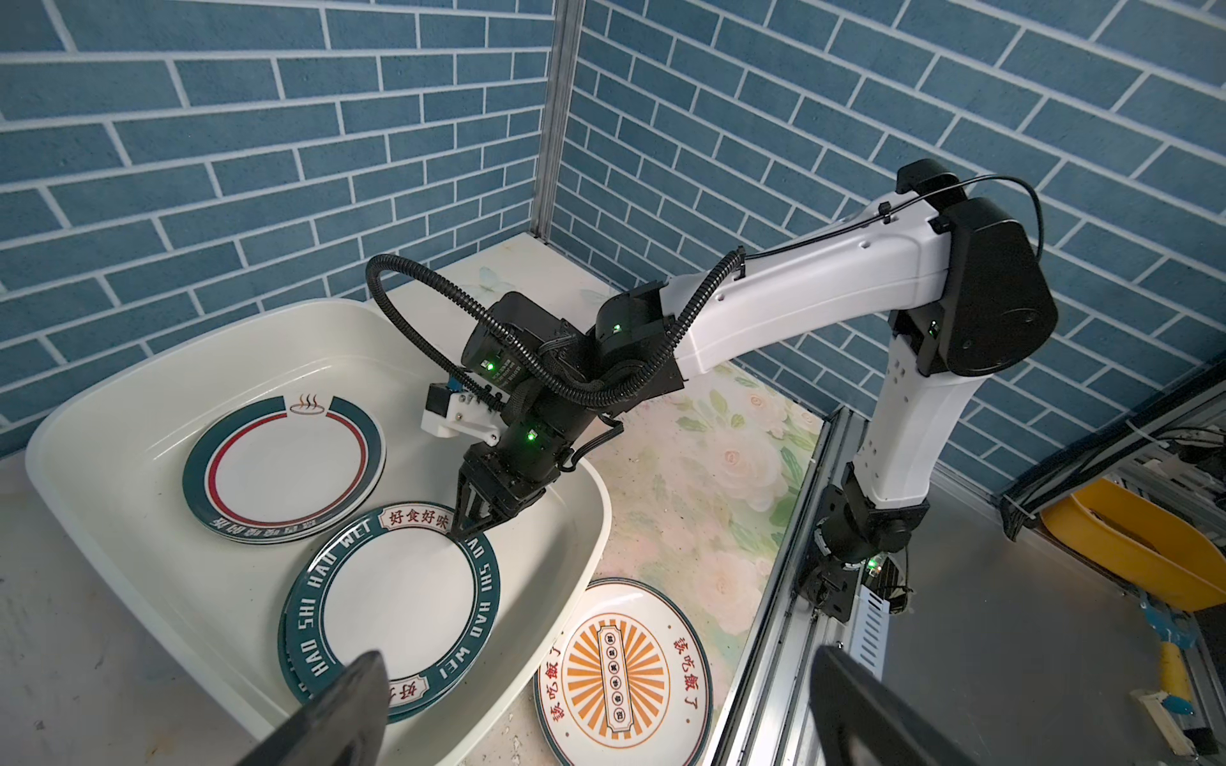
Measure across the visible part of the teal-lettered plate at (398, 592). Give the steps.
Physical size ≈ 17.8 cm
Edges: (323, 547), (462, 674)
Size in the image = √((462 − 323)² + (674 − 547)²) = 188 px
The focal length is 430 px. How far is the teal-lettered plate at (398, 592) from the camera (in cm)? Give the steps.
Depth = focal length × physical size ÷ size in the image = 430 × 17.8 ÷ 188 = 40.7 cm
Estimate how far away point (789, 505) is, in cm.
62.8
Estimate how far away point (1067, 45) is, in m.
0.474
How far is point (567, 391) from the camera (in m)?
0.316
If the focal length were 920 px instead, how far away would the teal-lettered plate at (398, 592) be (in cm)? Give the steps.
Depth = focal length × physical size ÷ size in the image = 920 × 17.8 ÷ 188 = 87.1 cm
